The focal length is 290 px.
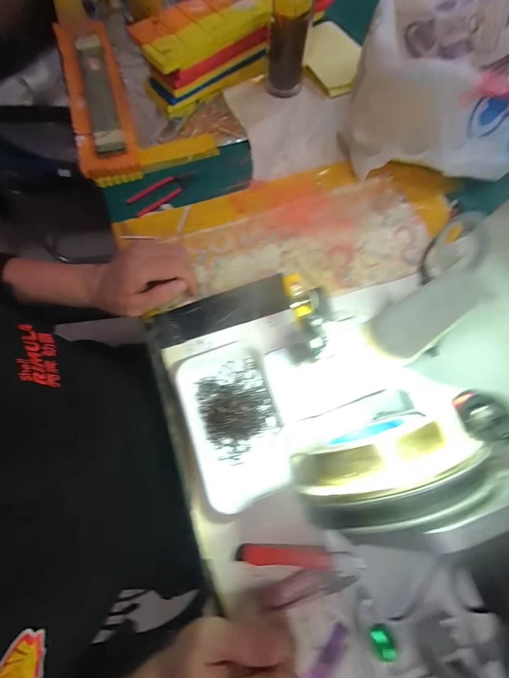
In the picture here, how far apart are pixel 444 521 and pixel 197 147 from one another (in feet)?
1.80

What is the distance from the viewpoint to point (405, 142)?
0.39 metres

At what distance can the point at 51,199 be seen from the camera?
0.89 meters

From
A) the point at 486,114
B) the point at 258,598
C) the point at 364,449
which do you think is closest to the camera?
the point at 364,449

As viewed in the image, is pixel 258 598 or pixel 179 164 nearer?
pixel 258 598

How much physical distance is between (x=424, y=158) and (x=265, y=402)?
1.323 feet

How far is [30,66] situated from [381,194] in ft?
2.69

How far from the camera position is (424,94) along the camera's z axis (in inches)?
13.37

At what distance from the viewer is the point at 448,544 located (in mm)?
133

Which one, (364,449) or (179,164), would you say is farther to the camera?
(179,164)

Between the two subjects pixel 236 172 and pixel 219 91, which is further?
pixel 219 91

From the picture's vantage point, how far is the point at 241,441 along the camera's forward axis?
1.082 feet

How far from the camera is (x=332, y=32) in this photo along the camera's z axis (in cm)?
53.9

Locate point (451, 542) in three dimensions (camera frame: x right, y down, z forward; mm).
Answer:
(91, 94, 132)

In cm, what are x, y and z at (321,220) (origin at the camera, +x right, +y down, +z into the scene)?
(10.1, -17.7, 42.9)

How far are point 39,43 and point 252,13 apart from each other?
51.7cm

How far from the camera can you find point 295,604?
27.8 centimetres

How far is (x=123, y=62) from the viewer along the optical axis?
21.14 inches

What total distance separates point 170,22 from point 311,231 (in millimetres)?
369

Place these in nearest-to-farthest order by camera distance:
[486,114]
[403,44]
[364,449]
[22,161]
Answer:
[364,449] < [486,114] < [403,44] < [22,161]

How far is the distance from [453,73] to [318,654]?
0.63 metres

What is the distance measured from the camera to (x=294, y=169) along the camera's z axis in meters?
0.46

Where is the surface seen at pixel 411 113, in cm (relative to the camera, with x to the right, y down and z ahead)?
(19.7, -28.4, 35.9)
